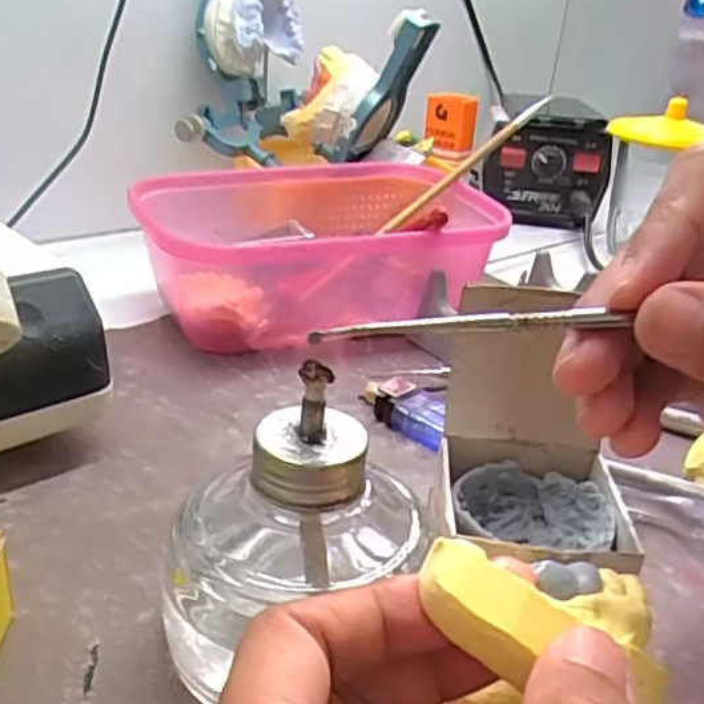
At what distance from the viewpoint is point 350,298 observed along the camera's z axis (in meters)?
0.42

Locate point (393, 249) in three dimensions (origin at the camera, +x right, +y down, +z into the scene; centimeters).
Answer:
(2.0, -5.1, 37.8)

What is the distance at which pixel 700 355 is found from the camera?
0.17 meters

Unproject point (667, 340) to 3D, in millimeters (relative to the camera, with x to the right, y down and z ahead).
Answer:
(68, -3, 166)

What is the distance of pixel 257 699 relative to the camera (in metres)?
0.12

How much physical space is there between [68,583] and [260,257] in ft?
0.55

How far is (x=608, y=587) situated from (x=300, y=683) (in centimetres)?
7.0

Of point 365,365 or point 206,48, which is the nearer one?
point 365,365

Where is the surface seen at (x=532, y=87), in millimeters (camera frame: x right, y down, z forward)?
(247, -361, 1045)

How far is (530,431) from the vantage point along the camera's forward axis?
10.03 inches

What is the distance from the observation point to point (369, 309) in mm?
424

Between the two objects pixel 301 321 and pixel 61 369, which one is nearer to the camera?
pixel 61 369

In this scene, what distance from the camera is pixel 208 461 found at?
293 millimetres

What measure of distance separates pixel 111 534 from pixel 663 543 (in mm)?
193

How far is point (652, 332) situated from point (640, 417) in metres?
0.03

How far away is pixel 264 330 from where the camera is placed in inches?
14.88

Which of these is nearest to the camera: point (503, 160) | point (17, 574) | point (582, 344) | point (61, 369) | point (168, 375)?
point (582, 344)

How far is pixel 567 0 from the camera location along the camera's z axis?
0.83 m

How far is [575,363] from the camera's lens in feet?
0.57

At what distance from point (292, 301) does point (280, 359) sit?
33 millimetres

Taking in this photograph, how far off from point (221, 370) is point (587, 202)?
393mm

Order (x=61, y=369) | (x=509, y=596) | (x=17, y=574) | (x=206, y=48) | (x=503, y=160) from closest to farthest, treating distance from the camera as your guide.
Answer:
(x=509, y=596) < (x=17, y=574) < (x=61, y=369) < (x=206, y=48) < (x=503, y=160)

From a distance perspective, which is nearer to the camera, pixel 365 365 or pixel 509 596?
pixel 509 596
